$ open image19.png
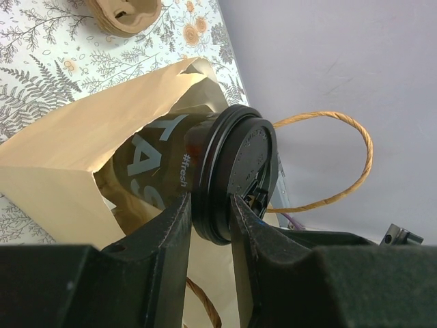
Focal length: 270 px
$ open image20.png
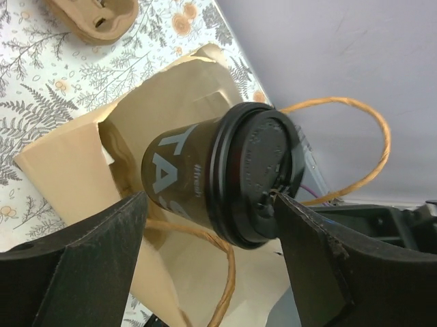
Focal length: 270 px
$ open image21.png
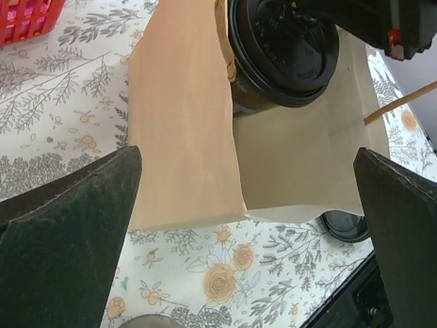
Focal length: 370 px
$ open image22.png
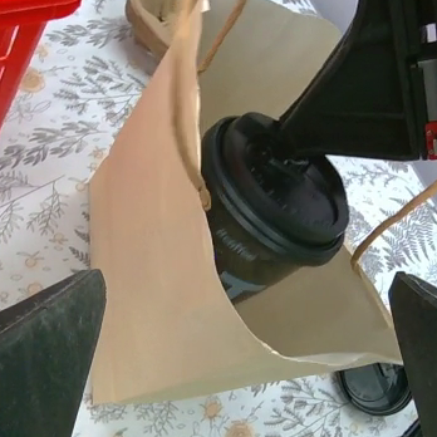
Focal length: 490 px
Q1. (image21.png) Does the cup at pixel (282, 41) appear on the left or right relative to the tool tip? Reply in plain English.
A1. right

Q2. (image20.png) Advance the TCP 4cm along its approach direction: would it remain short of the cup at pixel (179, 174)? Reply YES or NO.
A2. NO.

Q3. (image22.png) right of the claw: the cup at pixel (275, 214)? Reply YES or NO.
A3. YES.

